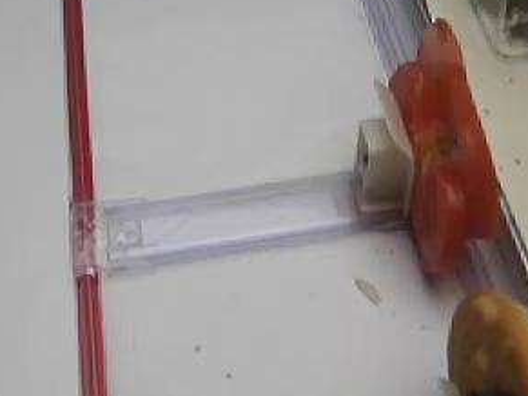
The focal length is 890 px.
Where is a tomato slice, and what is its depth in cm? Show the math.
Location: (441, 200)
Edge pixels: (440, 162), (440, 273)
Apparent size = 273 − 162 = 111 px
True size ≈ 4.4 cm
Depth = focal length × true size ÷ apparent size = 890 × 4.4 ÷ 111 = 35.3 cm
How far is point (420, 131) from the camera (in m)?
0.367
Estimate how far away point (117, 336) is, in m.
0.382
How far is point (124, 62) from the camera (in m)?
0.477
